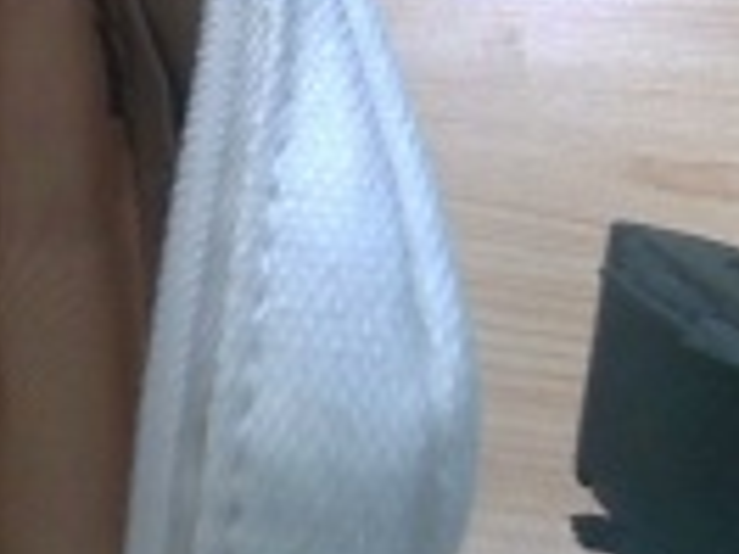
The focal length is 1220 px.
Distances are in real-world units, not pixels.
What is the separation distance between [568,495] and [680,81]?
8.7cm

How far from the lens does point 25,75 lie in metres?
0.207

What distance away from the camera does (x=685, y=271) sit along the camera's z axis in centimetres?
9.6

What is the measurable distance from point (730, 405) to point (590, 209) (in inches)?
5.09

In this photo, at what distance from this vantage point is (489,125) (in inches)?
8.78

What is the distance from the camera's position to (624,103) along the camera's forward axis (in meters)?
0.229

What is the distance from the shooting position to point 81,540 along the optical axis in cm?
15.5

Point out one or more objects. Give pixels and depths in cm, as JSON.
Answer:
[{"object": "pouch", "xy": [2, 288], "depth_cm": 18.1}]

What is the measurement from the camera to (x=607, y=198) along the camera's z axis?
0.216 meters

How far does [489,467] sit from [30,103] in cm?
9.5

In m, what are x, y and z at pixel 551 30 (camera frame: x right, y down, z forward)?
(0.032, -0.046, 0.239)

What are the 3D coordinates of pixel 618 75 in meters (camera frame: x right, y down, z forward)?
(0.043, -0.036, 0.233)

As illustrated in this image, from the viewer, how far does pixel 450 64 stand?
0.232 meters

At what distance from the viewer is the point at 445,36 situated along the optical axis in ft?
0.773

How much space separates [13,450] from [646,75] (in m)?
0.133
